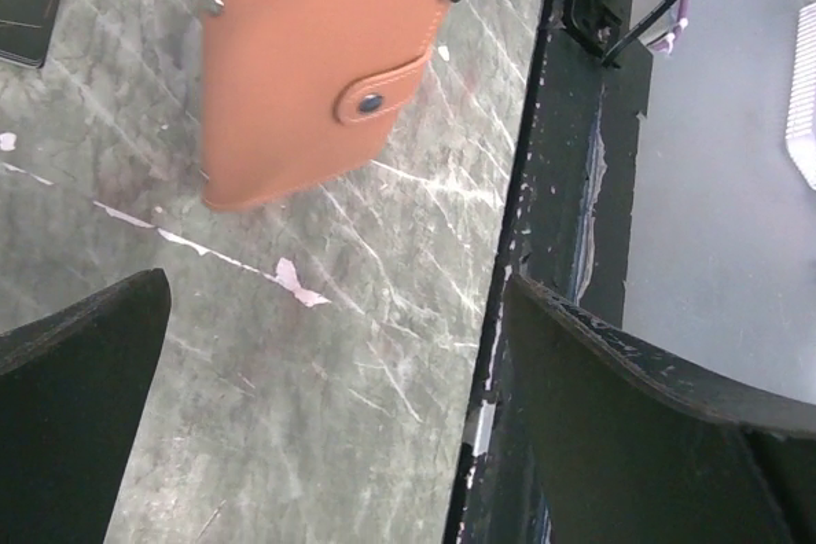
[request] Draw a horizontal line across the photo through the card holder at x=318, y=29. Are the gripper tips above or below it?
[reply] below
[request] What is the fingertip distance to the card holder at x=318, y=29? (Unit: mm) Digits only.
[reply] 77
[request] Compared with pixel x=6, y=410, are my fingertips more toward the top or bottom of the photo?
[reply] top
